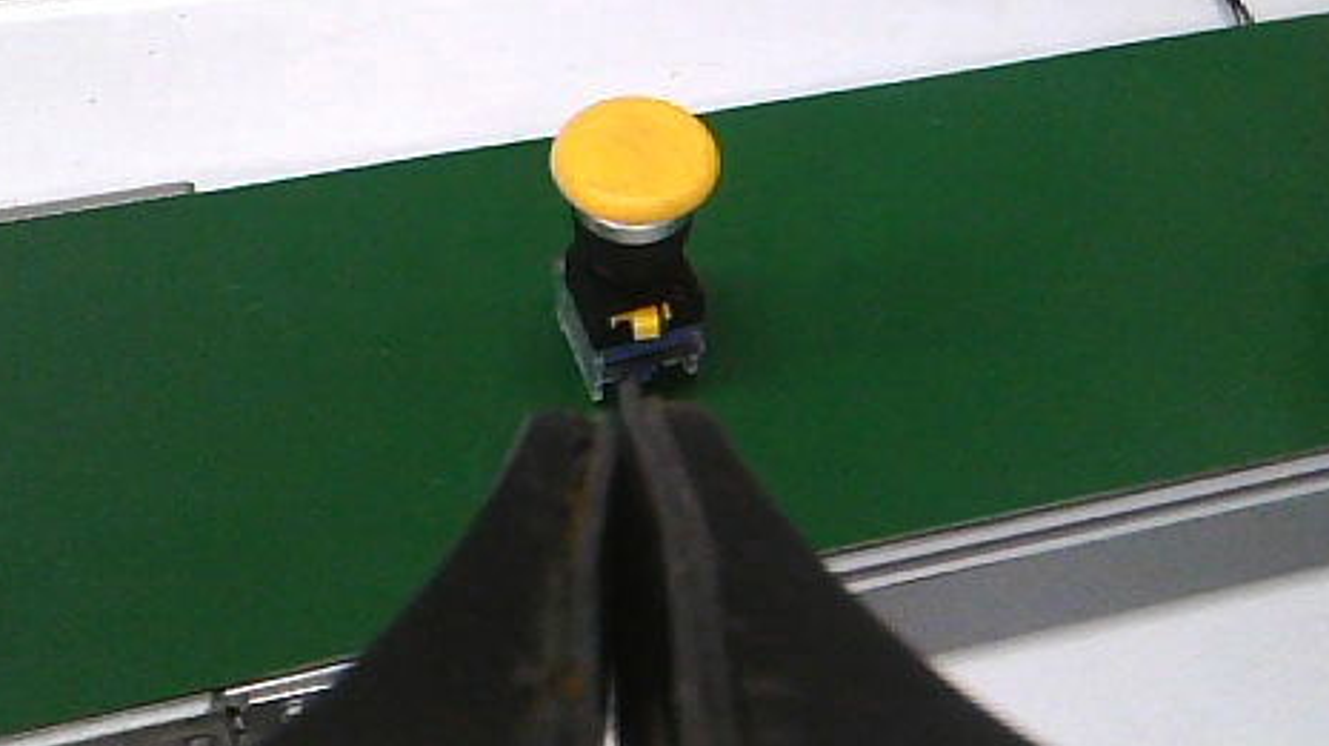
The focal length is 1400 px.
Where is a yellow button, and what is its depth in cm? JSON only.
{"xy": [635, 158], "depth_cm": 31.0}
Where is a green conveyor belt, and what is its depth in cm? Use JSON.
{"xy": [201, 427], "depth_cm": 35.0}
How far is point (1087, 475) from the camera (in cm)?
34.4
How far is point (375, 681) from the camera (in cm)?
7.4
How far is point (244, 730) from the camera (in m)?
0.305
